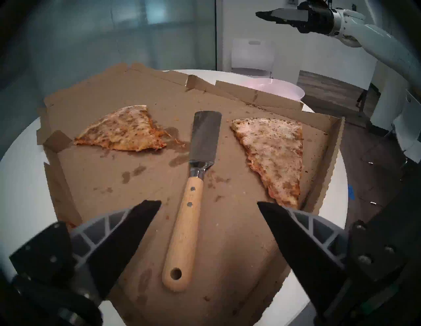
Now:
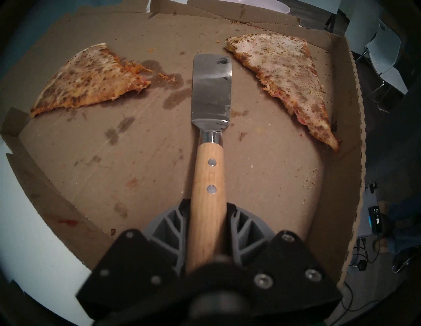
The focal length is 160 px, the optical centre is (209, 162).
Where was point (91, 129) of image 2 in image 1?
[114, 168]
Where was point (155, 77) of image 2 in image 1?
[171, 141]
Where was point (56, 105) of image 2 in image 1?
[96, 143]
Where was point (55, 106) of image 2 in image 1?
[95, 143]
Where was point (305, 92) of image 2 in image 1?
[282, 170]
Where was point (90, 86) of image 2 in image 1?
[124, 137]
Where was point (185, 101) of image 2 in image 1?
[185, 163]
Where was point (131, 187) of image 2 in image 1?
hidden
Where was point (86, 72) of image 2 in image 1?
[125, 125]
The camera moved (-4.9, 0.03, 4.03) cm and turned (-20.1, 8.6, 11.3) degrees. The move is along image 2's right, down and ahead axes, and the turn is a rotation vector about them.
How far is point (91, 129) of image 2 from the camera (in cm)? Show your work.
Same point in image 1: (114, 168)
Lens distortion: too large to triangulate
Depth by eye ≈ 16.5 cm
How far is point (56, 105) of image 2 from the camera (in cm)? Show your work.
Same point in image 1: (96, 143)
Lens distortion: too large to triangulate
Depth by eye ≈ 17.4 cm
